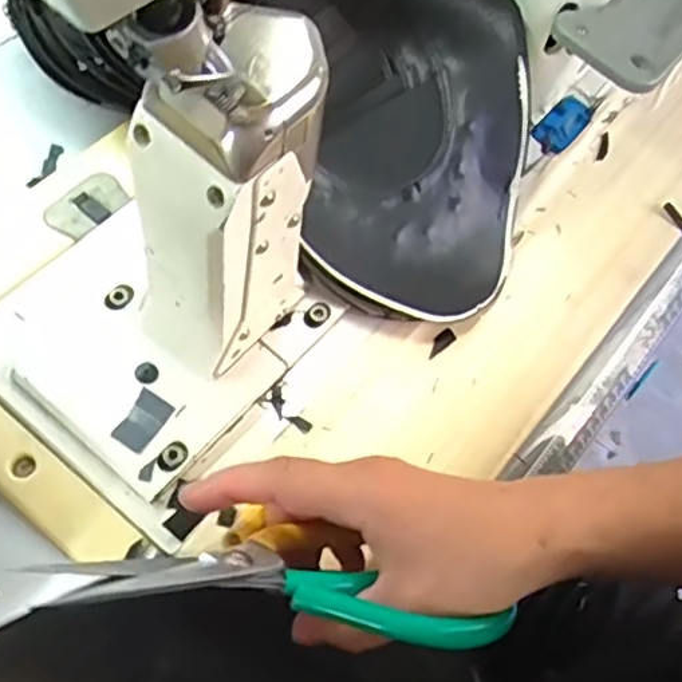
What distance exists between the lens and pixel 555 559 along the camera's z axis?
0.923 feet

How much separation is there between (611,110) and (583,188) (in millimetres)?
70

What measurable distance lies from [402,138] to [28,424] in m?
0.261

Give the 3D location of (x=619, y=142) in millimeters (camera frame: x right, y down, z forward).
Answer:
(193, -137, 518)

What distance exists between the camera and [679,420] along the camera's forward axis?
49.67 inches

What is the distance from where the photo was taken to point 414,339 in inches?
17.25

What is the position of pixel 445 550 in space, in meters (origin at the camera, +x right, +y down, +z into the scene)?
(0.039, 0.078, 0.275)

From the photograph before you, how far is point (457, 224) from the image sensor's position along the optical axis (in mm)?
452

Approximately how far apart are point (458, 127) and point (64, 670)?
346mm

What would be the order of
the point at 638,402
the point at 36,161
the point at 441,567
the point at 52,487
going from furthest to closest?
the point at 638,402
the point at 36,161
the point at 52,487
the point at 441,567

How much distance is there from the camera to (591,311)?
17.81 inches

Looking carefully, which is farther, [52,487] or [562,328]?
[562,328]

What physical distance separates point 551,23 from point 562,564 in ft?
1.080

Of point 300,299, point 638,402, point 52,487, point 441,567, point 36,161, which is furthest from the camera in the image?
point 638,402

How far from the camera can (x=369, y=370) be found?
42.9 cm

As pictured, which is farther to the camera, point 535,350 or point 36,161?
point 36,161

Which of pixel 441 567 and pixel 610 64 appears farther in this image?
pixel 610 64

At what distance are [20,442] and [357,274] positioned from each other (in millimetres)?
198

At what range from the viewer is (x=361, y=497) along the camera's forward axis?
27.9 centimetres

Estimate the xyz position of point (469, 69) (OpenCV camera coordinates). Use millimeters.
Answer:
(74, -156, 436)

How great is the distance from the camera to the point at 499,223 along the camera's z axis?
1.507ft

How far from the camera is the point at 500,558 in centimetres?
27.6

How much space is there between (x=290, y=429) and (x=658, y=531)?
0.632 ft
